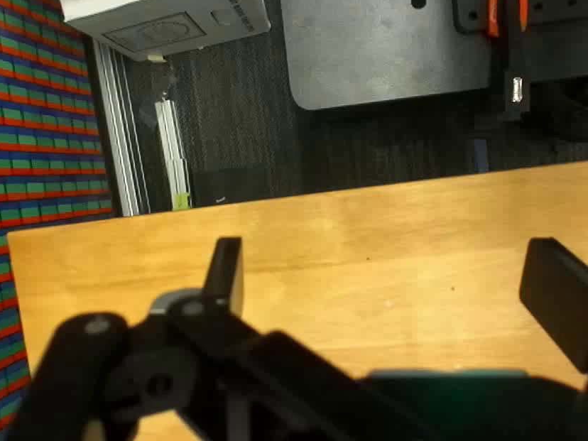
How far does the camera sit from the white box near column 157, row 22? [millimeters] Roughly is fine.
Answer:
It's about 973 mm away.
Estimate the distance between the camera and the point at column 323, row 409. [millimeters] Roughly is fine.
Answer:
The point at column 323, row 409 sits about 79 mm away.
Out of the point at column 172, row 282 and the point at column 379, row 130, which one is the farther away?
Answer:
The point at column 379, row 130 is the more distant one.
Give me the range from the camera to the point at column 153, row 387. [millimeters] Roughly is fine.
Answer:
Maybe 113 mm.
dist the point at column 323, row 409 to the white box near column 157, row 22? [millimeters] Roughly is fine.
Answer:
roughly 1014 mm
Tell me which of the point at column 314, row 174 and the point at column 280, row 273 is more distant from the lens.
Answer:
The point at column 314, row 174 is the farther one.
